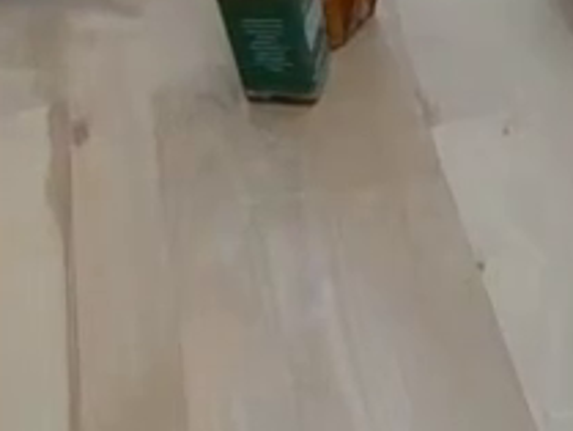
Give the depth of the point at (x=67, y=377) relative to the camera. Around 40.5cm
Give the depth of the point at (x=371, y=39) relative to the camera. Around 51.3cm
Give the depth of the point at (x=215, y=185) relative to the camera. Around 46.3cm
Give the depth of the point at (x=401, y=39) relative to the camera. Around 50.8cm
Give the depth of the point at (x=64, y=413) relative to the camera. Around 39.3cm
